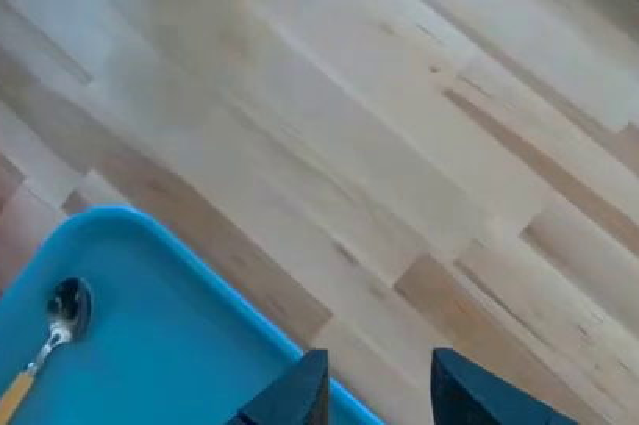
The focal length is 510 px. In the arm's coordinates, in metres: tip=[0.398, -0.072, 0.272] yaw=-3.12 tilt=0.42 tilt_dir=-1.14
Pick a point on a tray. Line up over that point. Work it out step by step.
Tray: at (142, 392)
Spot straight below the gripper: (416, 313)
Error right in the image ≈ -0.219 m
Error up in the image ≈ -0.065 m
Image right, in the arm's axes = (cos(yaw), sin(yaw)) = (cos(-3.12), sin(-3.12)) = (-1.000, -0.022)
Image up, in the arm's axes = (-sin(yaw), cos(yaw)) = (0.022, -1.000)
Move = error right × image right + error up × image up = -0.219 × (-1.000, -0.022) + (-0.065) × (0.022, -1.000) = (0.218, 0.070) m
Goal = tip + move = (0.398, -0.072) + (0.218, 0.070) = (0.616, -0.002) m
Length of the move = √(0.218² + 0.070²) = 0.229 m
Already lined up (within 0.02 m)? 0.229 ≥ 0.02, so no
